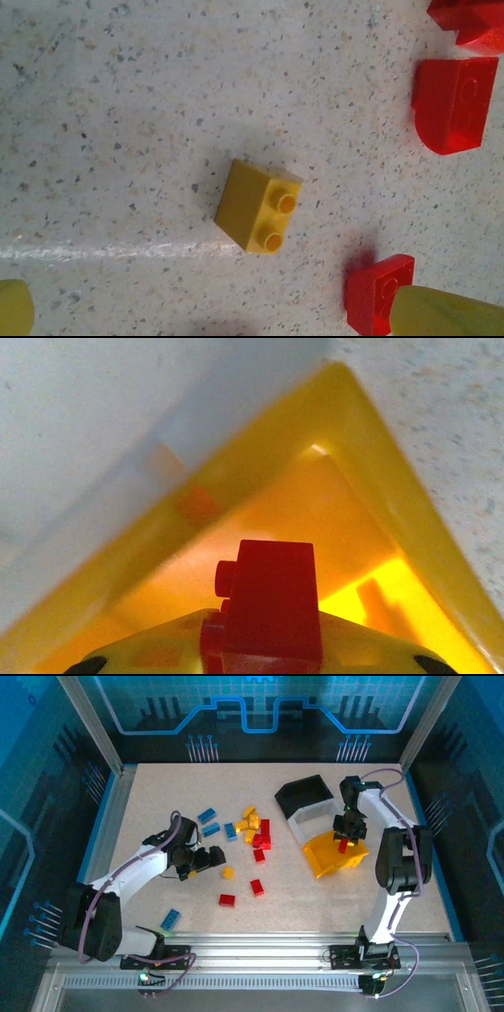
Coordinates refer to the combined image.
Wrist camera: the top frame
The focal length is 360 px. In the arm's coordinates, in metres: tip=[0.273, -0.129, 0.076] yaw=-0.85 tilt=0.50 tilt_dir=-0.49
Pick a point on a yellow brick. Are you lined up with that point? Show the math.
Yellow brick: at (260, 205)
Where the gripper would land: (138, 209)
Error right in the picture ≈ 0.041 m
Error up in the picture ≈ 0.005 m
Picture right, in the arm's axes = (cos(yaw), sin(yaw)) = (cos(-0.85), sin(-0.85)) = (0.660, -0.751)
Picture up, in the arm's axes = (-sin(yaw), cos(yaw)) = (0.751, 0.660)
Move = error right × picture right + error up × picture up = 0.041 × (0.660, -0.751) + 0.005 × (0.751, 0.660) = (0.031, -0.027) m
Target = tip + move = (0.273, -0.129) + (0.031, -0.027) = (0.304, -0.156) m
Distance to move = √(0.031² + (-0.027)²) = 0.041 m
Lined up (within 0.02 m)? 0.041 ≥ 0.02, so no
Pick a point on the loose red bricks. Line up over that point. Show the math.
Loose red bricks: at (378, 296)
Where the gripper would land: (138, 209)
Error right in the picture ≈ 0.128 m
Error up in the picture ≈ -0.068 m
Picture right, in the arm's axes = (cos(yaw), sin(yaw)) = (cos(-0.85), sin(-0.85)) = (0.660, -0.751)
Picture up, in the arm's axes = (-sin(yaw), cos(yaw)) = (0.751, 0.660)
Move = error right × picture right + error up × picture up = 0.128 × (0.660, -0.751) + (-0.068) × (0.751, 0.660) = (0.033, -0.141) m
Target = tip + move = (0.273, -0.129) + (0.033, -0.141) = (0.306, -0.270) m
Distance to move = √(0.033² + (-0.141)²) = 0.145 m
Lined up already (within 0.02 m)? 0.145 ≥ 0.02, so no
